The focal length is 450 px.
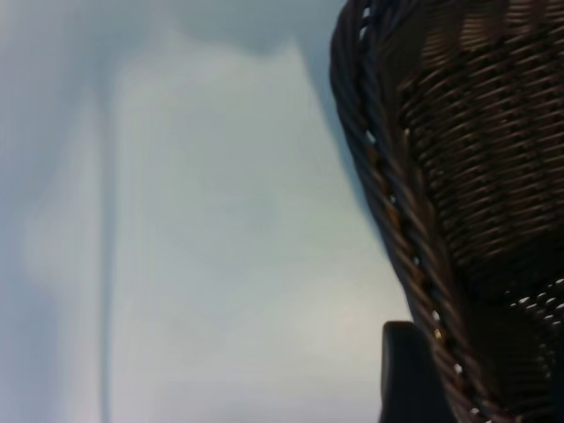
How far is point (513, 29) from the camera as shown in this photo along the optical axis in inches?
8.62

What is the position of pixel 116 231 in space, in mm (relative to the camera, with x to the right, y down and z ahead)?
(-93, 17, 248)

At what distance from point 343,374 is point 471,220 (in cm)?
11.5

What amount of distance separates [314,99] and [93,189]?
0.412 ft

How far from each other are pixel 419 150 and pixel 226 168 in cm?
10.0

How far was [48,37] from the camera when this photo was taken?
0.225 meters

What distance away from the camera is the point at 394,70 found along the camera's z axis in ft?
0.731

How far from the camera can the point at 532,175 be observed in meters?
0.236

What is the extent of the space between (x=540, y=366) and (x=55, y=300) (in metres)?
0.271

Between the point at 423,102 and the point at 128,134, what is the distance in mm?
151

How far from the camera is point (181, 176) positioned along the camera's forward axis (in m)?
0.241

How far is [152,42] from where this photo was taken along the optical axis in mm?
226

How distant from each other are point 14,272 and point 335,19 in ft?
0.715

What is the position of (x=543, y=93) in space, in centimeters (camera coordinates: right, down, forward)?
(12.6, -5.2, 22.6)

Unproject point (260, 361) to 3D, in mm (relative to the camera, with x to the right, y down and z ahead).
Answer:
(-16, 94, 267)

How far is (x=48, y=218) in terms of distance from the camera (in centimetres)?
24.6

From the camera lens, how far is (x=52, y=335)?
0.264 m

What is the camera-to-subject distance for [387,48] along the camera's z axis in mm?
217
